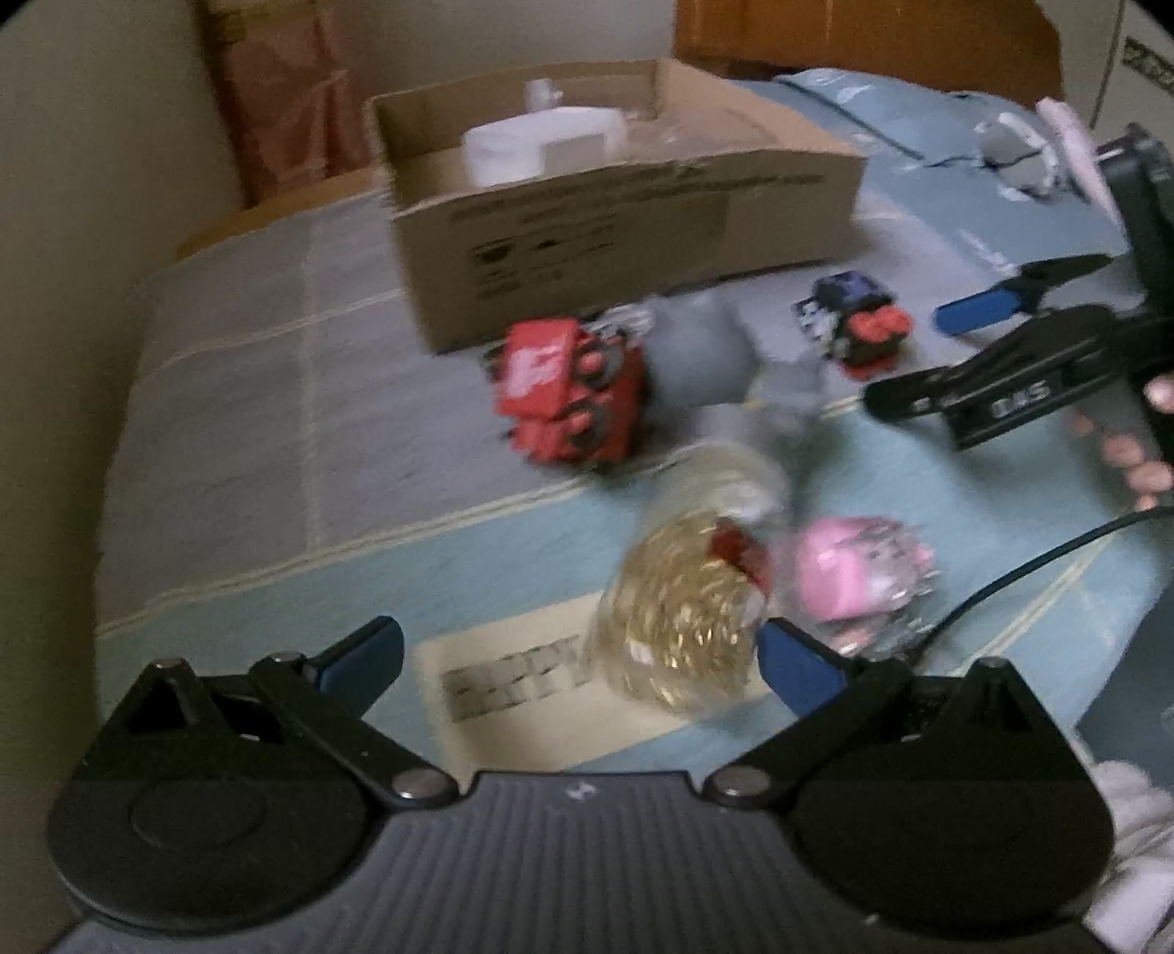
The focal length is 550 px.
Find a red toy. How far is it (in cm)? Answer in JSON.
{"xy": [572, 385], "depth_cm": 18.1}
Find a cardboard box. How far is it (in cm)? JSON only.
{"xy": [727, 183], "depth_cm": 21.5}
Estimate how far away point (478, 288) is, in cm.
21.6
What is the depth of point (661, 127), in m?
0.382
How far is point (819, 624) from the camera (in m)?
0.167
